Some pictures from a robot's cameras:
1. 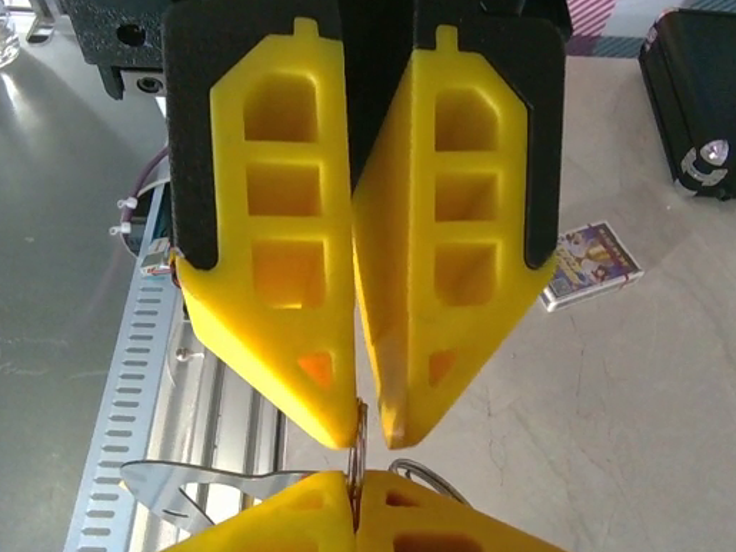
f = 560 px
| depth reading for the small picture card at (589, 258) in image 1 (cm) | 48.0 |
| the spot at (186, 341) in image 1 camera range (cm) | 43.3 |
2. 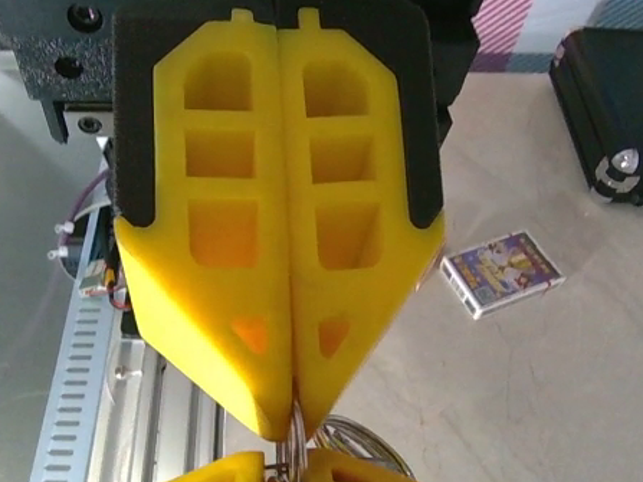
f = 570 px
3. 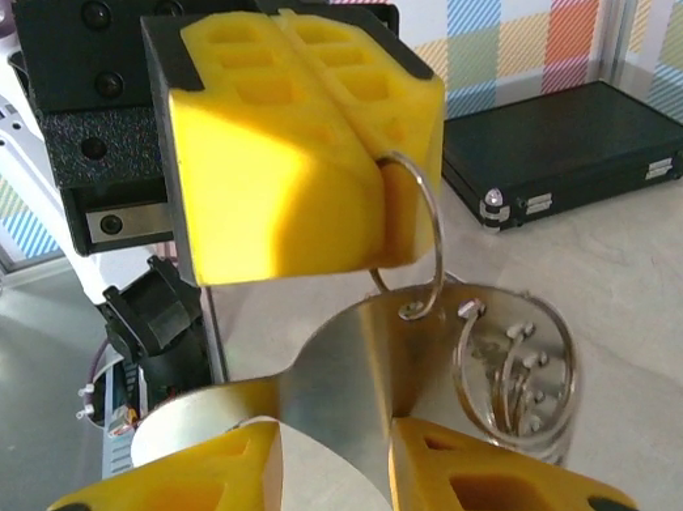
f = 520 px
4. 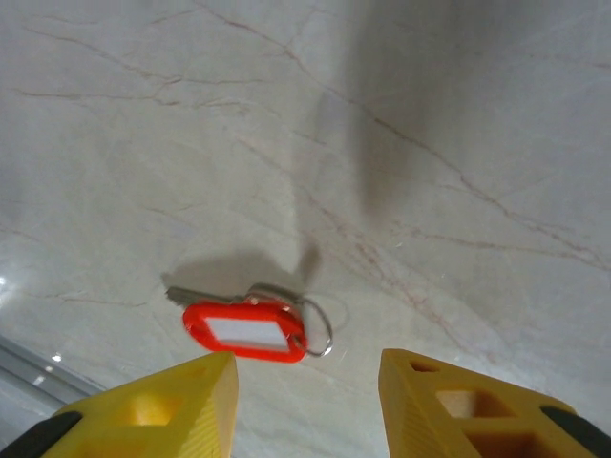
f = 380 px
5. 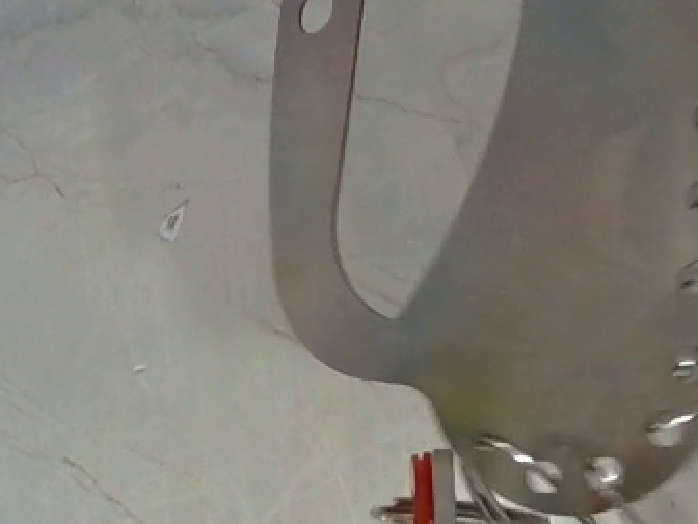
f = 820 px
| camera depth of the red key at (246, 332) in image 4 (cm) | 12.0 |
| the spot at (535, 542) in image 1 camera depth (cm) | 6.8 |
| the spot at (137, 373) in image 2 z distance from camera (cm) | 43.3 |
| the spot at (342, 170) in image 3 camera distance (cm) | 7.1 |
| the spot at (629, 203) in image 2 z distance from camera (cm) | 58.5 |
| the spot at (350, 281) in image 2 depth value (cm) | 8.4 |
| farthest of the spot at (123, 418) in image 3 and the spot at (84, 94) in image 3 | spot at (123, 418) in image 3 |
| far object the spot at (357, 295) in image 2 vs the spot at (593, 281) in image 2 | spot at (593, 281) in image 2 |
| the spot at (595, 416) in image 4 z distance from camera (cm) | 9.1 |
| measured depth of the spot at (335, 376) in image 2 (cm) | 8.1 |
